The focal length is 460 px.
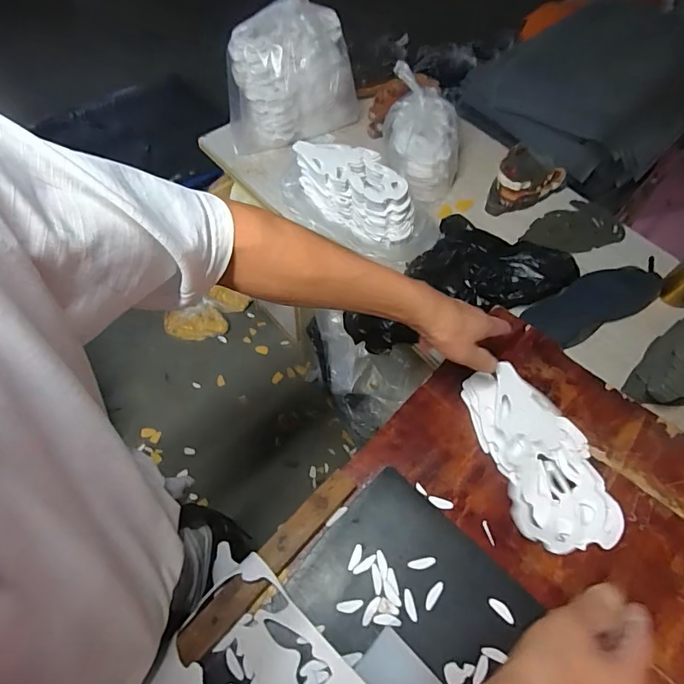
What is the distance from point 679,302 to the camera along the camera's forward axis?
899 millimetres

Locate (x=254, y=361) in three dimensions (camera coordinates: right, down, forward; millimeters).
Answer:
(-317, 71, 1663)

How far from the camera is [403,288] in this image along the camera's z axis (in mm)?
472

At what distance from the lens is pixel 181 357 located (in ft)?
5.397

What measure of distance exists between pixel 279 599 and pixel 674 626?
0.443 metres

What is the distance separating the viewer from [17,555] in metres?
0.247

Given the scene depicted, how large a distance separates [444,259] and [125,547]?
2.204 feet

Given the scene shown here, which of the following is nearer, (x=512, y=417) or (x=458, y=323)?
(x=458, y=323)

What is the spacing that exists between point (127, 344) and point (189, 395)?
0.971 ft

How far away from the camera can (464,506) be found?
573mm

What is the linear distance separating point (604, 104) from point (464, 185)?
2.160ft

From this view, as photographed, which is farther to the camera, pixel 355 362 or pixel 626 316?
pixel 355 362

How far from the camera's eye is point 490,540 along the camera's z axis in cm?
55.2

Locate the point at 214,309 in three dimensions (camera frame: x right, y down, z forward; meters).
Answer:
(-0.472, -0.120, 1.689)

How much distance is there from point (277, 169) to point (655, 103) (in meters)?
1.178

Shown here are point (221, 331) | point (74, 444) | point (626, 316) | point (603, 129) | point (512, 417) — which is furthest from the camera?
point (221, 331)

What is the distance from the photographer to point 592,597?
37.7cm

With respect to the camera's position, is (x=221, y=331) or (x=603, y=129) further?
(x=221, y=331)

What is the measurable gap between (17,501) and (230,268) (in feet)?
0.813

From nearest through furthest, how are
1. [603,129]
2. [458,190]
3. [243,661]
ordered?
[243,661] → [458,190] → [603,129]

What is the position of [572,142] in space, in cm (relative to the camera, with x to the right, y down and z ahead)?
(71.3, -61.7, 141.6)

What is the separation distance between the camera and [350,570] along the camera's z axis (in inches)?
20.88

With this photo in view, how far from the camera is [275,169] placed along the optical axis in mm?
1132
